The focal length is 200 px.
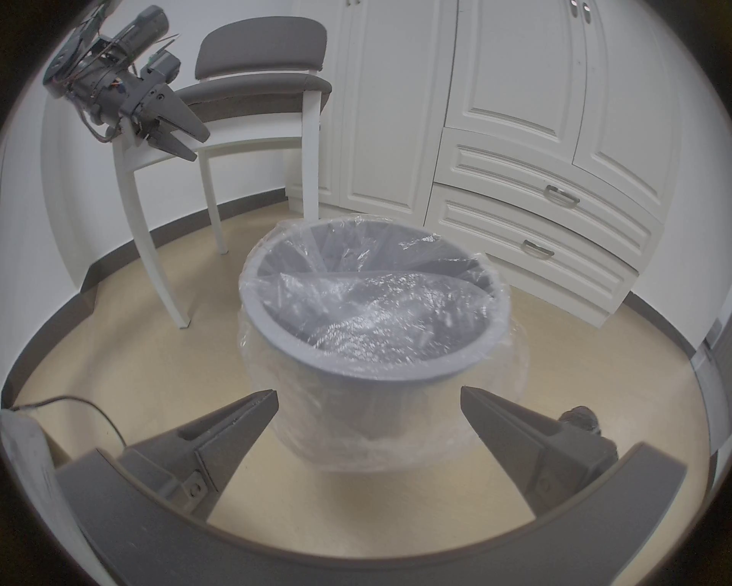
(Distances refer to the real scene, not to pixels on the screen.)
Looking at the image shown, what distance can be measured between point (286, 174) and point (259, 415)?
1163mm

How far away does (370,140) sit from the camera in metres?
0.62

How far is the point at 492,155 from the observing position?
0.45m

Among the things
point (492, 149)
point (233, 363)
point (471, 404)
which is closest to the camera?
point (471, 404)

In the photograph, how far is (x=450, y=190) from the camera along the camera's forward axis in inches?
22.86

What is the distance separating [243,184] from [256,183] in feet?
0.28

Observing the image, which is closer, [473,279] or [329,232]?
[473,279]

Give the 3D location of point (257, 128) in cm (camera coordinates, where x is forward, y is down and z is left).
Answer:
(20.7, -23.4, 15.5)

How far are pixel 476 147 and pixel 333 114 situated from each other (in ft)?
1.88

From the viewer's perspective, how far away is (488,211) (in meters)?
0.55

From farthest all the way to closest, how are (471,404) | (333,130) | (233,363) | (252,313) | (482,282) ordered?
(333,130), (233,363), (482,282), (252,313), (471,404)

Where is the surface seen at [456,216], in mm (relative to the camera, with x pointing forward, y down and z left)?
(617, -263, -307)

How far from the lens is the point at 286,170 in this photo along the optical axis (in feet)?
2.97

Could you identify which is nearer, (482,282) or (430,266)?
(482,282)

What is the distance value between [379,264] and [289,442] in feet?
0.94

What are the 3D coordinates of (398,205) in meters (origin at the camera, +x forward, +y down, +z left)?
(0.712, -0.335, -0.123)

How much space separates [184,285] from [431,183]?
870 millimetres

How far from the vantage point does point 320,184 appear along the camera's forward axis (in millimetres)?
850

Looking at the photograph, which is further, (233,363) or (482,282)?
(233,363)

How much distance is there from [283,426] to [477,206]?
75.0 cm

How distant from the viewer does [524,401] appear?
0.29m

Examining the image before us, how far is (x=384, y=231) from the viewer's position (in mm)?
256

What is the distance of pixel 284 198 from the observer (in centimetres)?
121.5
